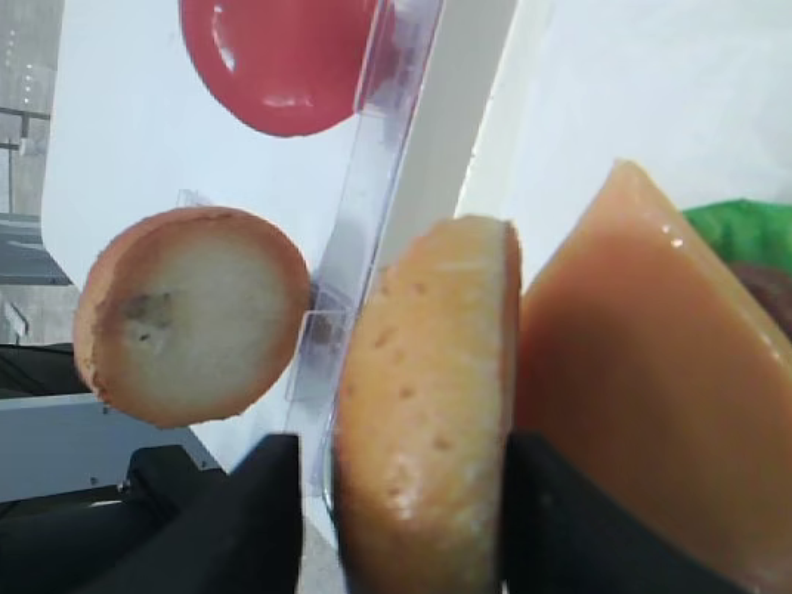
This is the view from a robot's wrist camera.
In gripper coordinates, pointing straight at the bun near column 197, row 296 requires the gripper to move down.
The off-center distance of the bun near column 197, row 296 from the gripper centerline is 7.8 centimeters left.
